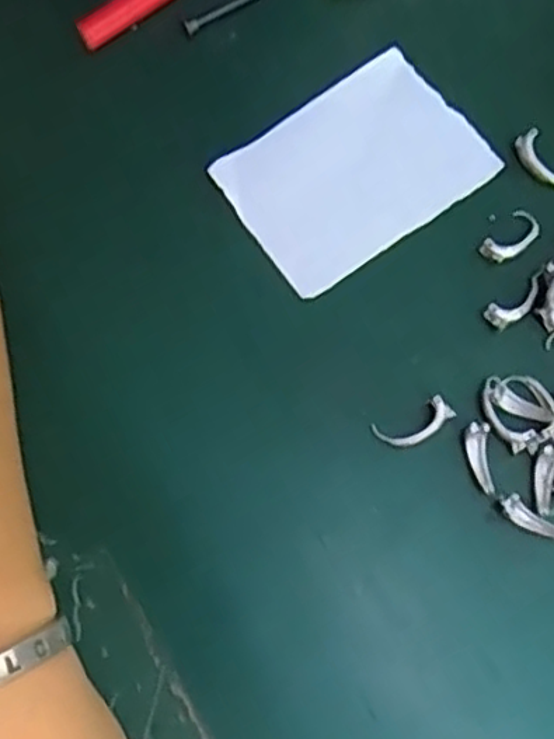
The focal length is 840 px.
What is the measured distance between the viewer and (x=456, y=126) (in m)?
0.267

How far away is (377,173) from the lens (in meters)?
0.262

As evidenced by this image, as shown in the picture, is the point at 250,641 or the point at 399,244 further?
the point at 399,244

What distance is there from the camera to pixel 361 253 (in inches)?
10.15

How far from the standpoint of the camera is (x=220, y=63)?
0.272 meters

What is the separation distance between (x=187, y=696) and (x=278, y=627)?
3.1 cm

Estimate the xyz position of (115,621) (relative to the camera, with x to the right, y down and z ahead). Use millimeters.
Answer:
(-45, 70, 231)

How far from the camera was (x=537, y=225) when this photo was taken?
25.8 centimetres

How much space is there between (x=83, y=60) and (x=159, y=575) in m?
0.162

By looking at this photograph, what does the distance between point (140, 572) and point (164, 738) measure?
0.045 meters

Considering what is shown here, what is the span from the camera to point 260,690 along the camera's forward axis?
22.7 cm

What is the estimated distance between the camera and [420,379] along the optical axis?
0.247 meters

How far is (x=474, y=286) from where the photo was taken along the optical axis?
0.254 meters

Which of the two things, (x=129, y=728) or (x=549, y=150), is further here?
(x=549, y=150)

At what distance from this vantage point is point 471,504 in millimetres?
237

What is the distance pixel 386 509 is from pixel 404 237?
3.29 inches

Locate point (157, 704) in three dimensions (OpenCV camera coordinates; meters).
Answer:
(-0.032, 0.091, 0.226)

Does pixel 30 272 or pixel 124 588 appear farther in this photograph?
pixel 30 272

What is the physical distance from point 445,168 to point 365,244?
0.036m

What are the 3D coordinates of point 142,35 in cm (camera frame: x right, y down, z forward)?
(-4.3, -10.5, 27.3)

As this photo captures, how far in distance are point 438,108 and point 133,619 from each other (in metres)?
0.181
